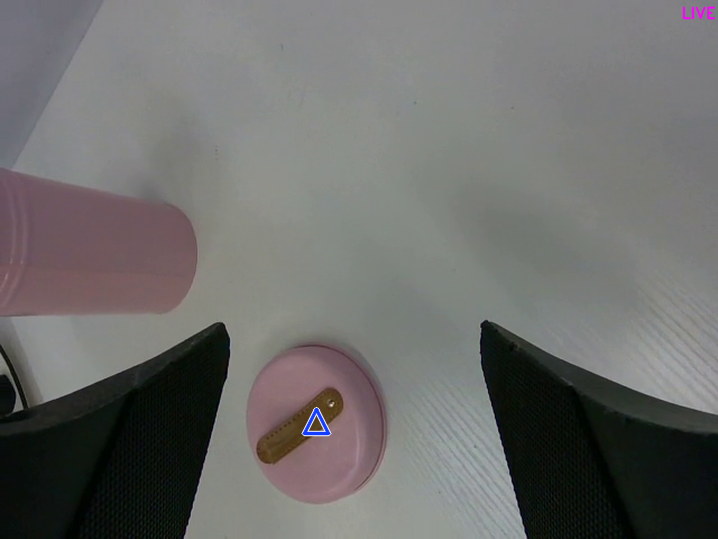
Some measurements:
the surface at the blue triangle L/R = left
